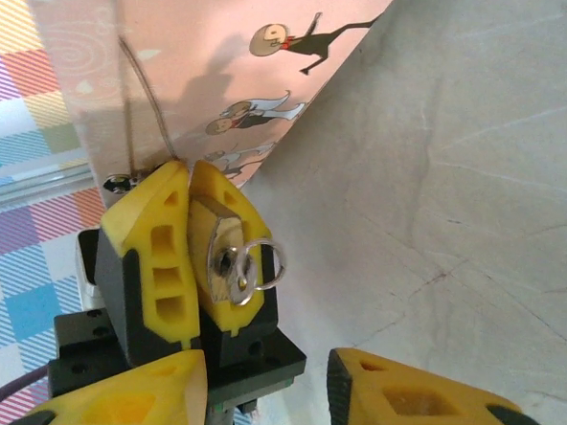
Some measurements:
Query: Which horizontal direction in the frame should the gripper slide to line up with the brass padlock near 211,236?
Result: Left.
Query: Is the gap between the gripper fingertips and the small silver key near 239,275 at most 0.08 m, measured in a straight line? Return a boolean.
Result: True
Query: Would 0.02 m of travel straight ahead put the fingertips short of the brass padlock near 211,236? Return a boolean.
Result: True
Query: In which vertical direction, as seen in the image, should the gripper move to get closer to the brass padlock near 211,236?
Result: Up.
